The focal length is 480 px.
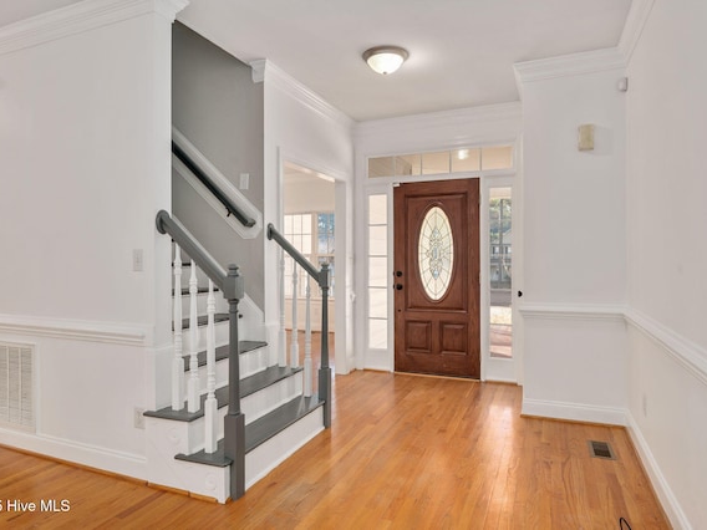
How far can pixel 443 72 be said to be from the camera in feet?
13.0

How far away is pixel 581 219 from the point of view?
3.68 metres

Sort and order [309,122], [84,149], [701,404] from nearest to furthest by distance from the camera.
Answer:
[701,404]
[84,149]
[309,122]

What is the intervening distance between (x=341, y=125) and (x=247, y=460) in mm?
3557

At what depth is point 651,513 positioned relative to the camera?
235 centimetres

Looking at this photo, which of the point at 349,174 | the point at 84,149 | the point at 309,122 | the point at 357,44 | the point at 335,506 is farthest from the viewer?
the point at 349,174

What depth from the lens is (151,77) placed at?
2.65 meters

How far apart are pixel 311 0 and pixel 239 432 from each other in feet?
8.10

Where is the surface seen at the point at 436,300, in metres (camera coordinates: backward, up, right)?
(-5.09, -0.38, 0.88)

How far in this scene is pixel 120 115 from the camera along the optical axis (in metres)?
2.73

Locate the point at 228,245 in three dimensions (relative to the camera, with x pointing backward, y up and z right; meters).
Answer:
(-3.93, 0.16, -1.02)

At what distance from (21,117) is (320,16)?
2.00 metres

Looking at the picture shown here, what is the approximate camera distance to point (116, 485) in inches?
103

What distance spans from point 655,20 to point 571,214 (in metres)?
1.47

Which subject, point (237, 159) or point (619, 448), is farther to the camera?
point (237, 159)

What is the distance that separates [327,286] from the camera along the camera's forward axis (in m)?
3.53

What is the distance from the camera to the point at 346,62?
12.3 feet

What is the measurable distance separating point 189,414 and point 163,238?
0.97 meters

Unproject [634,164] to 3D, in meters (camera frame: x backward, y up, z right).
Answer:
(-3.24, 0.67, 1.89)

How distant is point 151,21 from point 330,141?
235 cm

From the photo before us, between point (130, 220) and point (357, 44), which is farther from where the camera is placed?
point (357, 44)

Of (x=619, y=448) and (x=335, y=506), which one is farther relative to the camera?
(x=619, y=448)

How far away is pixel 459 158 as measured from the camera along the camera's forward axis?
4974 millimetres
